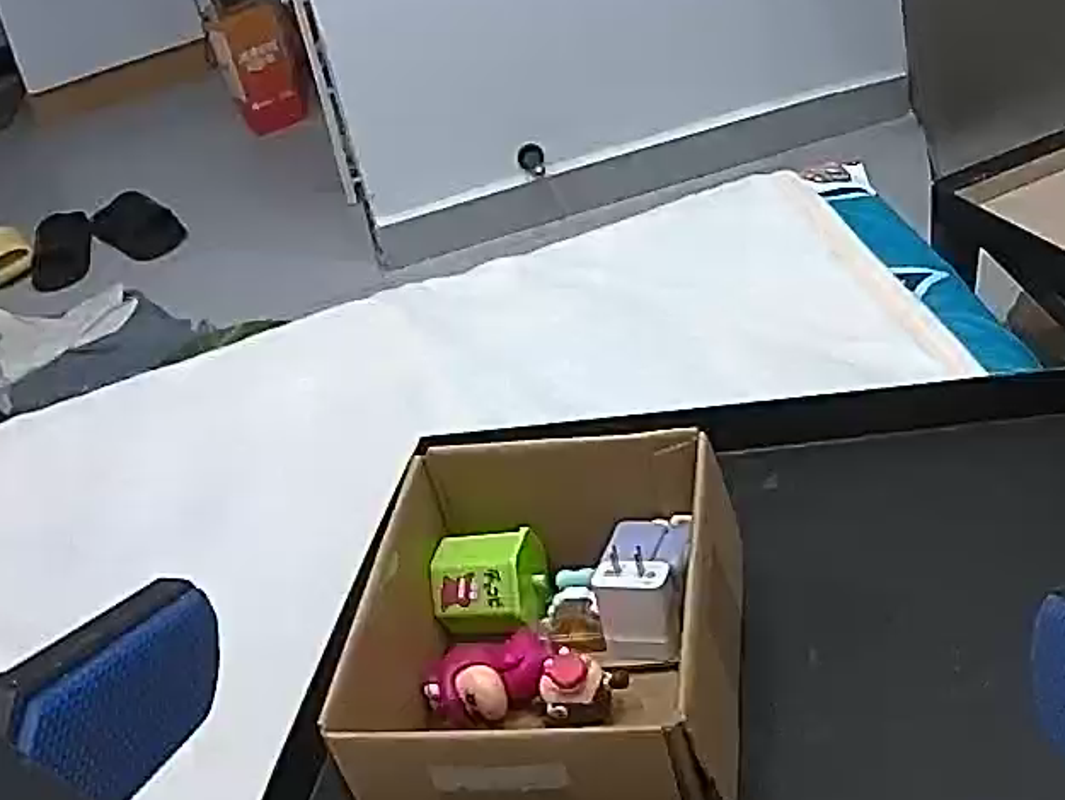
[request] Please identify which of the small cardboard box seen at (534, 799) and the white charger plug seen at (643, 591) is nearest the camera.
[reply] the small cardboard box
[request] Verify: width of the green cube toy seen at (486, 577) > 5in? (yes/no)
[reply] no
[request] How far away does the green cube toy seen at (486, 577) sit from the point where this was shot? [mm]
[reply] 625mm
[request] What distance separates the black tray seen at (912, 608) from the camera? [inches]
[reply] 24.4in
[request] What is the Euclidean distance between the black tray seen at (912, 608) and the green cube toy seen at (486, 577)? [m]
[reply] 0.216m
